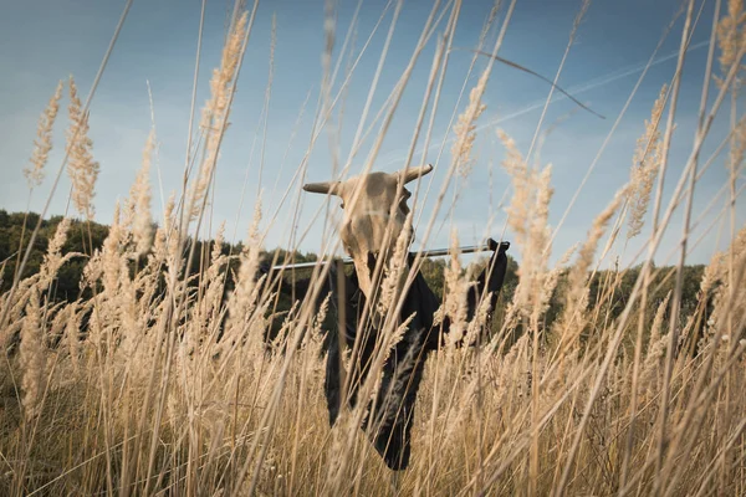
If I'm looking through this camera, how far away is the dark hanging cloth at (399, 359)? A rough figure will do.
approx. 254 cm
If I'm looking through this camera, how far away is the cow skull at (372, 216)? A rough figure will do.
approx. 248 cm
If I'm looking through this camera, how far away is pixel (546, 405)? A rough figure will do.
approx. 144 cm
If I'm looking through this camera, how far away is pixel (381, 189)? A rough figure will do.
approx. 256 cm
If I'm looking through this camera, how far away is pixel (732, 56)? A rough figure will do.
approx. 131 cm
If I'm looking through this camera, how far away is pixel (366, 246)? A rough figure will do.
approx. 247 cm
